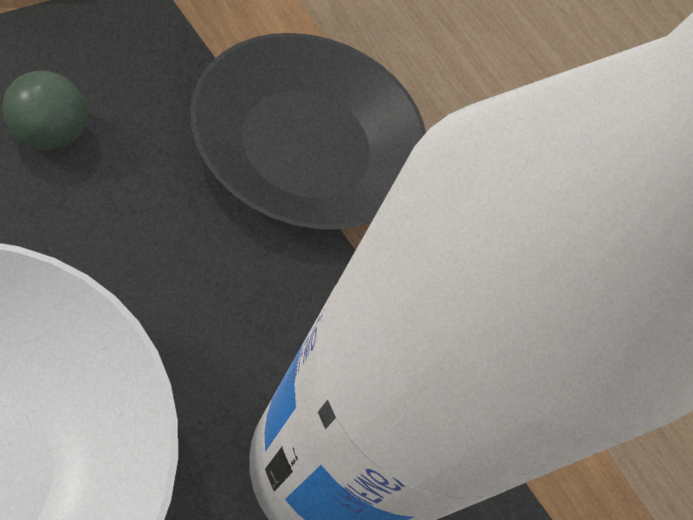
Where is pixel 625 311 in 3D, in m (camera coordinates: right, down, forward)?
(0.051, 0.009, 0.130)

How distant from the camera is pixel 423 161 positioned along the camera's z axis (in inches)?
6.32

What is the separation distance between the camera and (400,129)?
1.512 feet

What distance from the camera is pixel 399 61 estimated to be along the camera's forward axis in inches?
57.32

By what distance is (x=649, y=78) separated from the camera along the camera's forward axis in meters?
0.120

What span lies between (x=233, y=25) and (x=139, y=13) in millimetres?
62

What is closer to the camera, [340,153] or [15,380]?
[15,380]

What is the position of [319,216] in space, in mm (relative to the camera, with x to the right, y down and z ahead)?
(-16, -25, 413)

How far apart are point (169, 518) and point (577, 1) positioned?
167.5 centimetres

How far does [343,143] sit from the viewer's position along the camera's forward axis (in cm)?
45.8

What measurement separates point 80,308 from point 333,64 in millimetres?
237

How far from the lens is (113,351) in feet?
1.074

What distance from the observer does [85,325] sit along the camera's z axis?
33.1 centimetres

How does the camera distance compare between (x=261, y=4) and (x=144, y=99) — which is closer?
(x=144, y=99)

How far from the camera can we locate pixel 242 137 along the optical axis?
1.443 ft

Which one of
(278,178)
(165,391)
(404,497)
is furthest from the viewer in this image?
(278,178)

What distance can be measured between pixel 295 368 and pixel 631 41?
5.499ft
